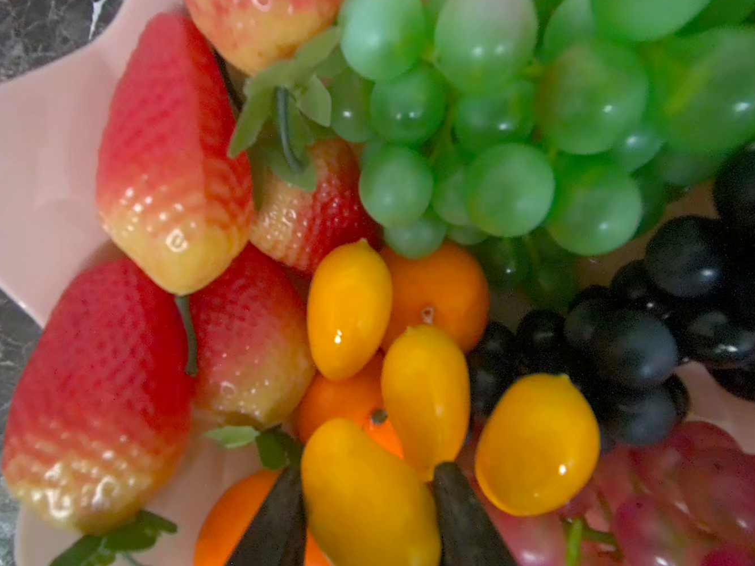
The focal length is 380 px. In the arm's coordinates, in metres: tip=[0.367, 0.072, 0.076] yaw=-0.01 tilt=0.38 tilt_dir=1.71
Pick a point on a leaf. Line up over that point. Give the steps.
Leaf: pixel (233, 437)
Going straight down, the gripper lands at: (367, 486)
Error right in the picture ≈ -0.040 m
Error up in the picture ≈ 0.004 m
Picture right, in the arm's axes = (cos(yaw), sin(yaw)) = (cos(-0.01), sin(-0.01)) = (1.000, -0.010)
Picture up, in the arm's axes = (-sin(yaw), cos(yaw)) = (0.010, 1.000)
Move = error right · picture right + error up · picture up = -0.040 · (1.000, -0.010) + 0.004 · (0.010, 1.000) = (-0.040, 0.004) m
Goal = tip + move = (0.367, 0.072) + (-0.040, 0.004) = (0.327, 0.076) m
Length of the move = √((-0.040)² + 0.004²) = 0.040 m
Lined up before moving (within 0.02 m)? 0.040 ≥ 0.02, so no
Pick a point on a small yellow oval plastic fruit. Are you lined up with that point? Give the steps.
Small yellow oval plastic fruit: pixel (536, 456)
Going straight down, the gripper lands at: (367, 486)
Error right in the picture ≈ 0.041 m
Error up in the picture ≈ 0.007 m
Picture right, in the arm's axes = (cos(yaw), sin(yaw)) = (cos(-0.01), sin(-0.01)) = (1.000, -0.010)
Picture up, in the arm's axes = (-sin(yaw), cos(yaw)) = (0.010, 1.000)
Move = error right · picture right + error up · picture up = 0.041 · (1.000, -0.010) + 0.007 · (0.010, 1.000) = (0.041, 0.007) m
Goal = tip + move = (0.367, 0.072) + (0.041, 0.007) = (0.408, 0.079) m
Length of the move = √(0.041² + 0.007²) = 0.042 m
Lined up (within 0.02 m)? 0.042 ≥ 0.02, so no
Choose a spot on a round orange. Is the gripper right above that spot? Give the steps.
Round orange: pixel (438, 286)
Going straight down, the gripper lands at: (367, 486)
Error right in the picture ≈ 0.020 m
Error up in the picture ≈ 0.043 m
Picture right, in the arm's axes = (cos(yaw), sin(yaw)) = (cos(-0.01), sin(-0.01)) = (1.000, -0.010)
Picture up, in the arm's axes = (-sin(yaw), cos(yaw)) = (0.010, 1.000)
Move = error right · picture right + error up · picture up = 0.020 · (1.000, -0.010) + 0.043 · (0.010, 1.000) = (0.020, 0.043) m
Goal = tip + move = (0.367, 0.072) + (0.020, 0.043) = (0.387, 0.115) m
Length of the move = √(0.020² + 0.043²) = 0.047 m
Lined up (within 0.02 m)? 0.047 ≥ 0.02, so no
